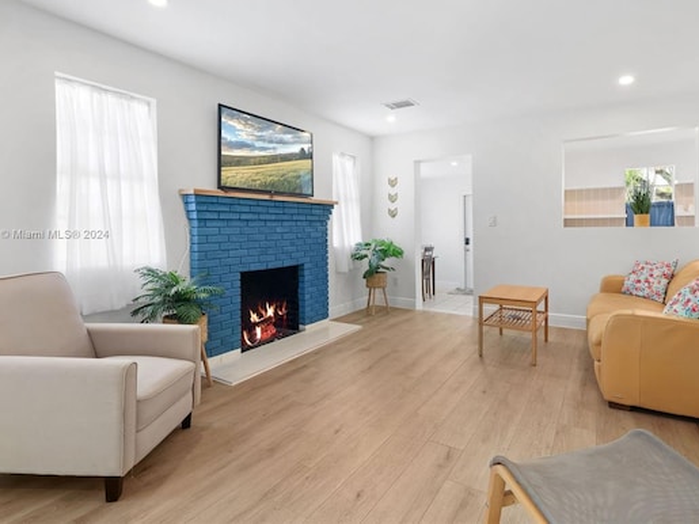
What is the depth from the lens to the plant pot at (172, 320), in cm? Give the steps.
Edges: (162, 321), (208, 319)
Physical span across the line of sight ≈ 34.9 cm
Span in the image = √((208 − 162)² + (321 − 319)²) = 46 px
Focal length ≈ 380 px
Depth = focal length × physical span / span in the image = 380 × 34.9 / 46 = 288.3 cm
